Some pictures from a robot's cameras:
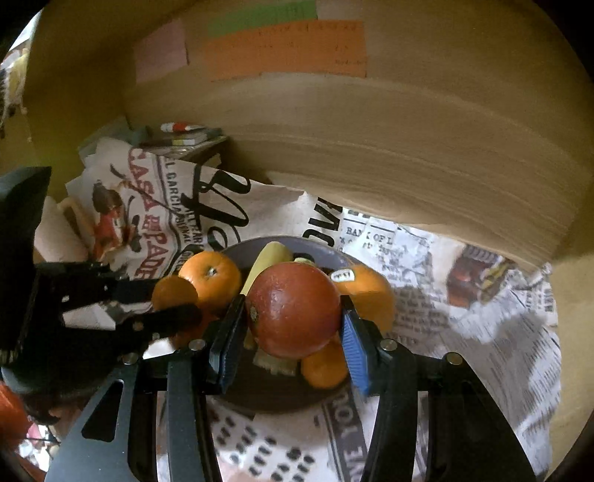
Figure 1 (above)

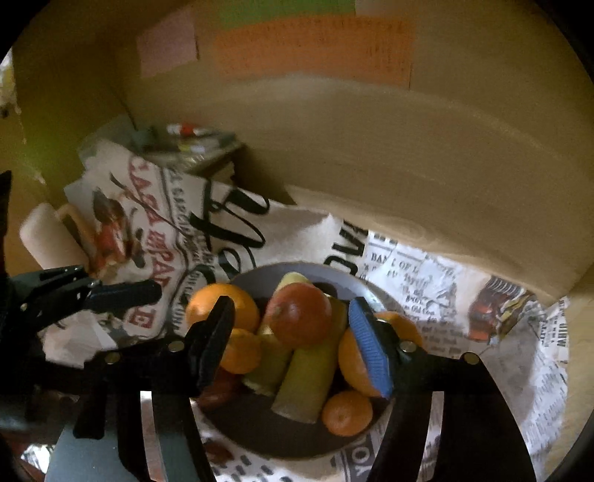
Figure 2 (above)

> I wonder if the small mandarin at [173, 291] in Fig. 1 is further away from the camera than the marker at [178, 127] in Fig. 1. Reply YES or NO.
NO
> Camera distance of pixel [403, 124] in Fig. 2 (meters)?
about 0.163 metres
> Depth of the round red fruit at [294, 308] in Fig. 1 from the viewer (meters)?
about 0.093 metres
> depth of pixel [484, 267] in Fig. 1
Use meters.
about 0.224 metres
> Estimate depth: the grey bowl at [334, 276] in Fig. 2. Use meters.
about 0.235 metres
